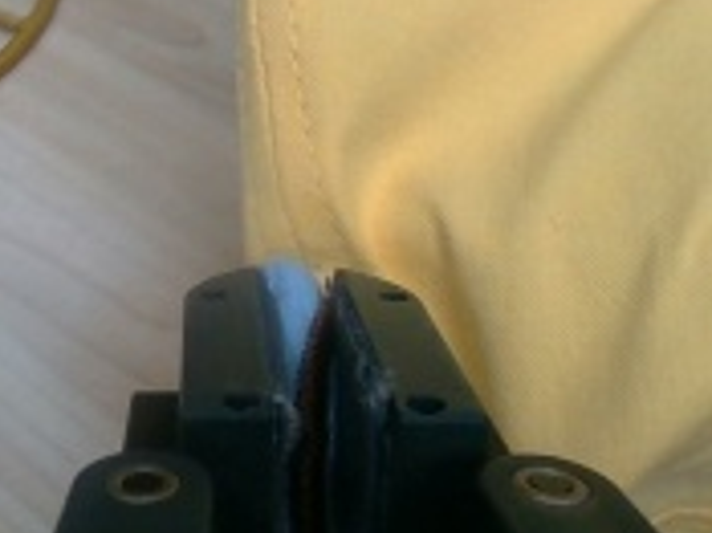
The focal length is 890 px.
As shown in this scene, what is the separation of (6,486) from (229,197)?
104 millimetres

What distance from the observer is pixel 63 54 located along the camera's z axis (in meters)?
0.262

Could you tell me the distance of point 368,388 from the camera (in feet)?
0.278

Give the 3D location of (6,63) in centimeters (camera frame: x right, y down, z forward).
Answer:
(-10.3, -6.0, 25.0)

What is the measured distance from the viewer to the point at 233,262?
0.802ft

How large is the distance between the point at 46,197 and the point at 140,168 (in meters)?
0.029

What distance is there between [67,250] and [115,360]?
0.034 m

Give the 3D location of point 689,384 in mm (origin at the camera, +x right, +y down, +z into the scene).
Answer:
(45, 16, 131)

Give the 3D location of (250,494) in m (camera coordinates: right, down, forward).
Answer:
(-0.010, 0.021, 0.079)

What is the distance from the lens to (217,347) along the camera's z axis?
0.090m

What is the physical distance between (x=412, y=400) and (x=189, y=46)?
22.3 centimetres

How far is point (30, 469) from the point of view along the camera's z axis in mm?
195

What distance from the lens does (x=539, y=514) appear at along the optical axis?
7.1cm

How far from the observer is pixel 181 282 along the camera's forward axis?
23.5 cm

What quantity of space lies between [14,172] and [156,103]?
0.165 feet

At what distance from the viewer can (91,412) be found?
207 millimetres

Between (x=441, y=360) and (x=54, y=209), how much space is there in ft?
0.563

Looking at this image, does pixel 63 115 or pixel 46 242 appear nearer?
pixel 46 242

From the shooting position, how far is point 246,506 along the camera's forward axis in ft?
0.260
